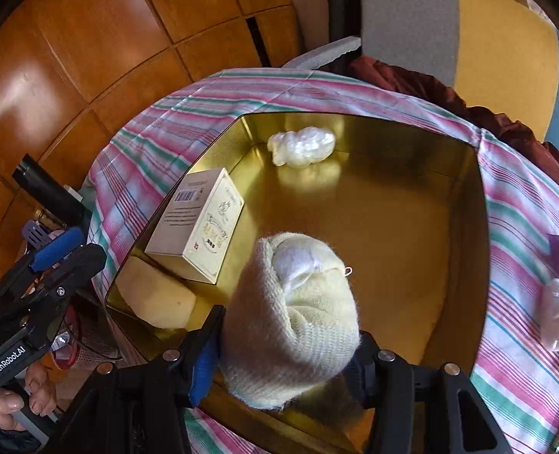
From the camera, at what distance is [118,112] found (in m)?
0.618

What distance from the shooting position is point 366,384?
0.197 ft

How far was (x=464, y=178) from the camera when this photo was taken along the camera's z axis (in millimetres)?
178

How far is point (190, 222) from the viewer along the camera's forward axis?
0.183m

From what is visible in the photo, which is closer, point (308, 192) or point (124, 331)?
point (124, 331)

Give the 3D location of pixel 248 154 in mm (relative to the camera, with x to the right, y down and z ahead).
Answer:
(-41, -99, 307)

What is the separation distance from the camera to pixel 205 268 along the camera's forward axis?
0.187 meters

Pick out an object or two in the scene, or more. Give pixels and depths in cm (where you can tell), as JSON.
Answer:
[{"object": "gold metal tray", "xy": [470, 225], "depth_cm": 14.5}, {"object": "white box", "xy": [197, 225], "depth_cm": 18.1}, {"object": "rolled cream sock", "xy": [294, 316], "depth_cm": 6.7}, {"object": "crumpled clear plastic wad", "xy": [302, 145]}, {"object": "folded cream cloth", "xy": [289, 337], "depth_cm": 6.3}]

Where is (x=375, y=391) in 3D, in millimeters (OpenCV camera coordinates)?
(31, 51, 57)

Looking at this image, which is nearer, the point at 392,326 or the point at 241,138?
the point at 392,326

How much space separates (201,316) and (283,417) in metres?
0.113

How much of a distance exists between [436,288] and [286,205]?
0.531ft

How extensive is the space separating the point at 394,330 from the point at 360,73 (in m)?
0.468

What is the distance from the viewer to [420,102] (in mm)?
294

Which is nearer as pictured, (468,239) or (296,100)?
(468,239)

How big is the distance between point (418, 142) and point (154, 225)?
27.2 centimetres

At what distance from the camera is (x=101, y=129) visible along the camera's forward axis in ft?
1.931

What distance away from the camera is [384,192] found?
0.713ft
